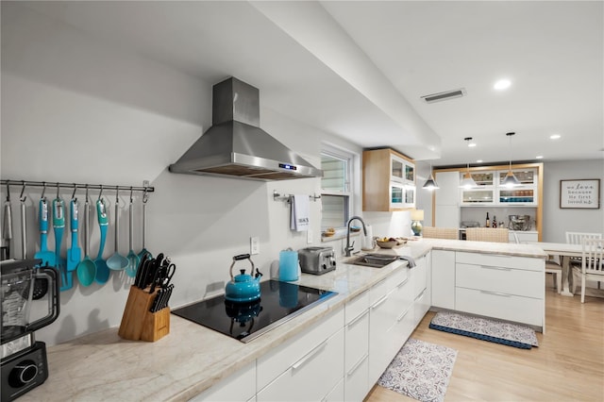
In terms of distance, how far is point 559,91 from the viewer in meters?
2.52

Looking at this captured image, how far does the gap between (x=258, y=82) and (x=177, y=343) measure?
4.43 ft

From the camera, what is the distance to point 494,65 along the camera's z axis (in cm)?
207

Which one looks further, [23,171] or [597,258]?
[597,258]

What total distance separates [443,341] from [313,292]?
188 centimetres

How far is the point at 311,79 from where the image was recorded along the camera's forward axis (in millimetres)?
1605

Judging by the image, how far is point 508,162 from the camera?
652 centimetres

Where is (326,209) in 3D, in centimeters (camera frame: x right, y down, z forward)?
(26, 10, 314)

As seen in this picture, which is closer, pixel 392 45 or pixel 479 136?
pixel 392 45

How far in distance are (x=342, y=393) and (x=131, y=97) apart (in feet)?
6.14

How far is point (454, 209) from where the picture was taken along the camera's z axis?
22.4 ft

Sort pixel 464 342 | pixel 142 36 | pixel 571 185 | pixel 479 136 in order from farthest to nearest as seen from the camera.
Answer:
pixel 571 185
pixel 479 136
pixel 464 342
pixel 142 36

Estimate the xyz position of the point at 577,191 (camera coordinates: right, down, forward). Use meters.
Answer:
(5.77, -0.21, 6.08)

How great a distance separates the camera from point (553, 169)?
6.32 metres

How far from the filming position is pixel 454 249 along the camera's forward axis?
3.39 meters

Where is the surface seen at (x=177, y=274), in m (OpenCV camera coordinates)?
(-0.64, 0.38, 1.49)

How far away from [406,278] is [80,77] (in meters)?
2.60

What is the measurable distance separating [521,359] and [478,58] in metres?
2.49

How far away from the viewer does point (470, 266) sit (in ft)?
10.8

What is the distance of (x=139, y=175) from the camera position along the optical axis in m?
1.34

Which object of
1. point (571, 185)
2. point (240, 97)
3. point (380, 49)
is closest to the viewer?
point (240, 97)

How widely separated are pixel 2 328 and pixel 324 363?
124cm
